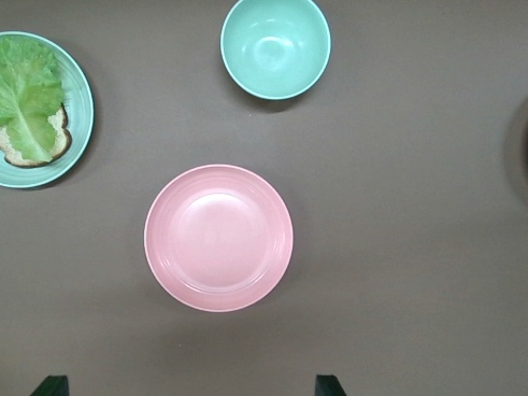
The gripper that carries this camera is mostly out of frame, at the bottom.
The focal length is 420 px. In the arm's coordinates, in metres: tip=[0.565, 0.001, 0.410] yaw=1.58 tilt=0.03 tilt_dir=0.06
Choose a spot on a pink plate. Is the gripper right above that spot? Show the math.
Pink plate: at (218, 238)
Spot straight below the gripper: (212, 238)
Error right in the picture ≈ 0.009 m
Error up in the picture ≈ 0.000 m
Picture right, in the arm's axes = (cos(yaw), sin(yaw)) = (cos(1.58), sin(1.58)) = (-0.009, 1.000)
Picture up, in the arm's axes = (-sin(yaw), cos(yaw)) = (-1.000, -0.009)
Move = error right × picture right + error up × picture up = 0.009 × (-0.009, 1.000) + 0.000 × (-1.000, -0.009) = (0.000, 0.009) m
New position = tip + move = (0.565, 0.001) + (0.000, 0.009) = (0.565, 0.010) m
Length of the move = √(0.000² + 0.009²) = 0.009 m
Lined up (within 0.02 m)? 0.009 < 0.02, so yes
